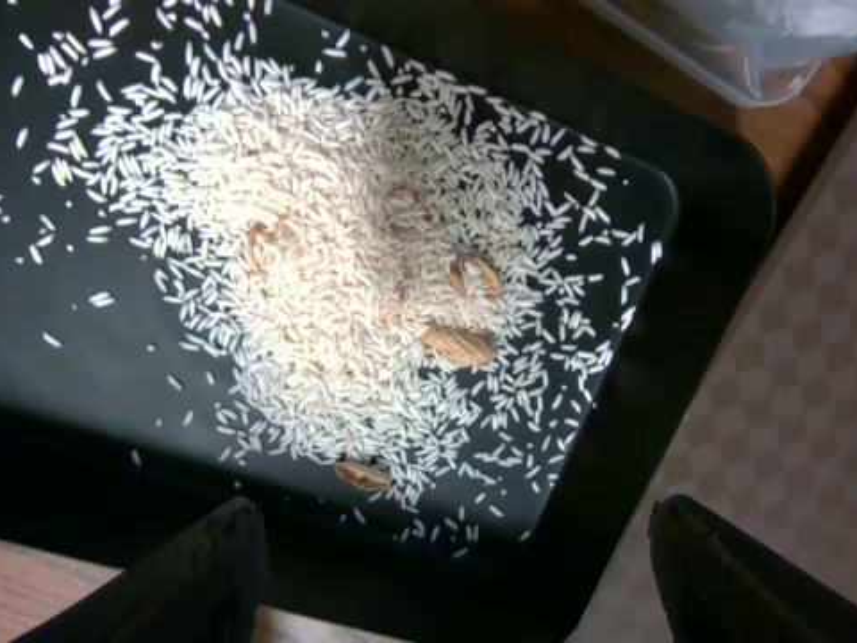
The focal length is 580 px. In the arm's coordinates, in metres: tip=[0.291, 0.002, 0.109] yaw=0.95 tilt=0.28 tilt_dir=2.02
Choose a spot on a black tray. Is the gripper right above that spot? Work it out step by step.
Black tray: at (18, 481)
Spot straight below the gripper: (407, 351)
Gap right in the image ≈ -0.124 m
Gap up in the image ≈ -0.036 m
Image right, in the arm's axes = (cos(yaw), sin(yaw)) = (cos(0.95), sin(0.95)) = (0.582, 0.813)
Image up, in the arm's axes = (-sin(yaw), cos(yaw)) = (-0.813, 0.582)
Move = gap right × image right + gap up × image up = -0.124 × (0.582, 0.813) + (-0.036) × (-0.813, 0.582) = (-0.043, -0.122) m
New position = tip + move = (0.291, 0.002) + (-0.043, -0.122) = (0.248, -0.120) m
Length of the move = √((-0.043)² + (-0.122)²) = 0.129 m
Lined up (within 0.02 m)? 0.129 ≥ 0.02, so no
